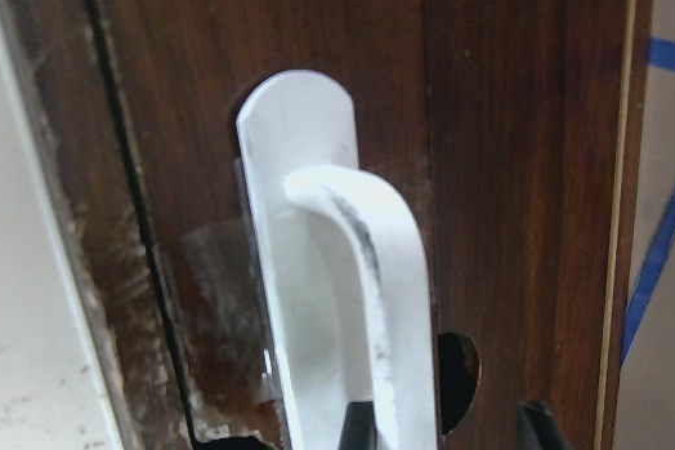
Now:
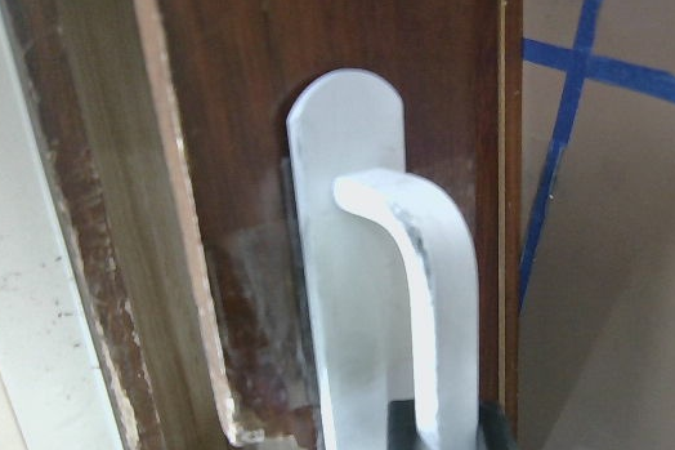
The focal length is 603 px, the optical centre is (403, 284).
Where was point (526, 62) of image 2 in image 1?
[653, 68]
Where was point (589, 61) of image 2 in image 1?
out of view
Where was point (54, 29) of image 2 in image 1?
[80, 30]
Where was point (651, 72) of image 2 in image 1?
out of view
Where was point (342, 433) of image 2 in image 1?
moved
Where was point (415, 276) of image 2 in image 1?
moved
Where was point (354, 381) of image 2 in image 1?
moved
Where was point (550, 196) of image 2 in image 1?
out of view
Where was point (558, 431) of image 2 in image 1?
out of view
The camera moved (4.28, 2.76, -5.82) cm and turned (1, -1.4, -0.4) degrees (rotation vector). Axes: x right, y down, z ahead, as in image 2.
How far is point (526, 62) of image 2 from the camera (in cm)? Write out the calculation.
Match in image 1: (653, 68)
Lens distortion: small
Corrected for the turn = (653, 68) rotated by (-1, 1.4, 0.4) degrees = (670, 79)
Shift in x = 670 − 526 = 144 px
Pixels from centre = 670 − 403 = 267 px
Depth = (focal length × move right − pixels from centre × move ahead) / shift = (603 × 4.28 − 267 × (-5.82)) / 144 = (2580.84 − (-1553.94)) / 144 = 4134.78 / 144 = 28.7 cm
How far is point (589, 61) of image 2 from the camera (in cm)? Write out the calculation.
Match in image 1: out of view, so can't triangulate
Estimated depth ≈ 25.9 cm
